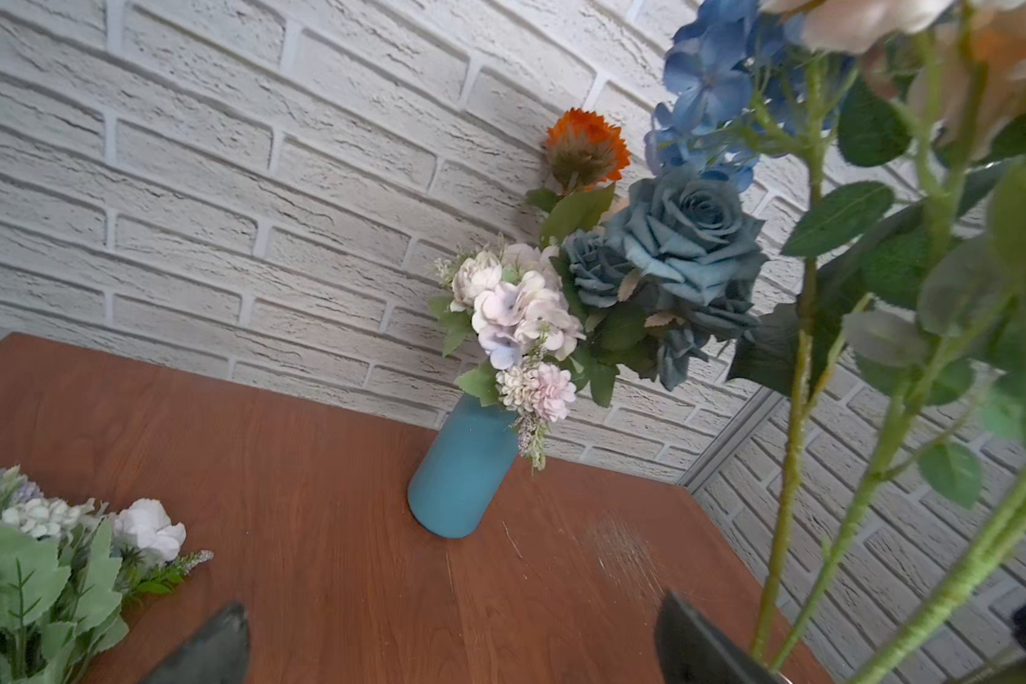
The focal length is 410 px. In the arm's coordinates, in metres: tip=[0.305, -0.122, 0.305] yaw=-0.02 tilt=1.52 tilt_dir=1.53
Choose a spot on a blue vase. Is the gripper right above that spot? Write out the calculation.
Blue vase: pixel (471, 457)
Spot straight below the gripper: below the image
Offset right in the image ≈ 0.096 m
Offset up in the image ≈ 0.292 m
Image right, in the arm's axes = (cos(yaw), sin(yaw)) = (cos(-0.02), sin(-0.02)) = (1.000, -0.020)
Image up, in the arm's axes = (-sin(yaw), cos(yaw)) = (0.020, 1.000)
Move = offset right × image right + offset up × image up = 0.096 × (1.000, -0.020) + 0.292 × (0.020, 1.000) = (0.102, 0.290) m
Goal = tip + move = (0.305, -0.122) + (0.102, 0.290) = (0.407, 0.168) m
Length of the move = √(0.102² + 0.290²) = 0.307 m
Lined up (within 0.02 m)? 0.307 ≥ 0.02, so no
